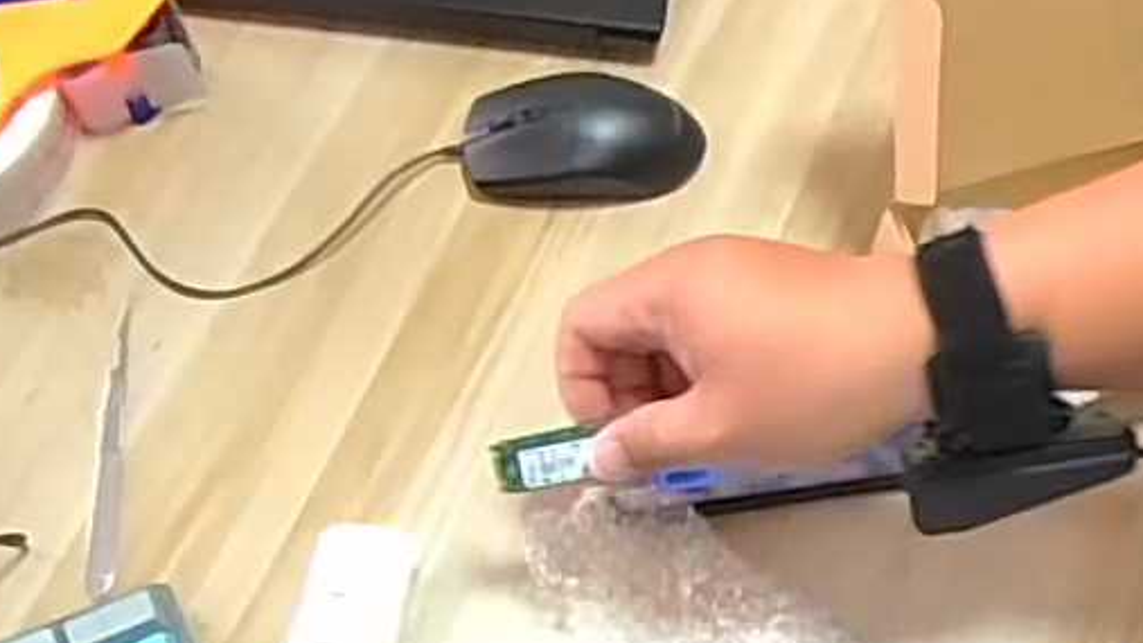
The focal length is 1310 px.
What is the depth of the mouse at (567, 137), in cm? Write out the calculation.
Edge pixels: (458, 148), (707, 147)
True size across the line of sight ≈ 12.0 cm
Size in pixels = √((707 − 458)² + (148 − 147)²) = 249 px
Depth = focal length × true size / size in pixels = 1310 × 12.0 / 249 = 63.1 cm
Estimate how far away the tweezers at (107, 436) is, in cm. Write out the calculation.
Edge pixels: (123, 311), (98, 600)
True size across the line of sight ≈ 12.7 cm
Size in pixels = √((123 − 98)² + (600 − 311)²) = 290 px
Depth = focal length × true size / size in pixels = 1310 × 12.7 / 290 = 57.4 cm
